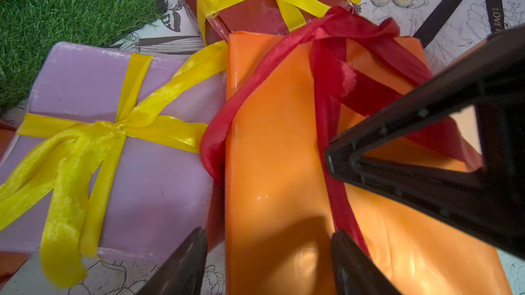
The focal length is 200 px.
**Does the right half of the photo contain more or less of the shiny yellow ribbon at pixel x=80, y=146 than the left half?
(a) less
(b) more**
a

**Trimming one side off the image so that the lilac box at pixel x=158, y=207 stays in, which side goes, the left or right?
(a) right
(b) left**
a

